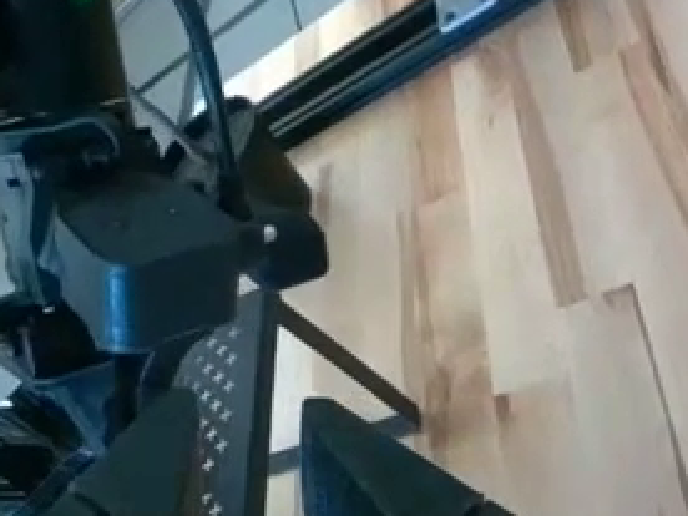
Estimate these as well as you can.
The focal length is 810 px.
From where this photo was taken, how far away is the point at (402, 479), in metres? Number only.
0.082
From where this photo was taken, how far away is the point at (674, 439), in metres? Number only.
0.416
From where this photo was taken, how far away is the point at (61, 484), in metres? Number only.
0.382
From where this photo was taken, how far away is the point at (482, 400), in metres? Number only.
0.490
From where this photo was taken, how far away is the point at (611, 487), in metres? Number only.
0.420
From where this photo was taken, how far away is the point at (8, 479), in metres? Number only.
0.407
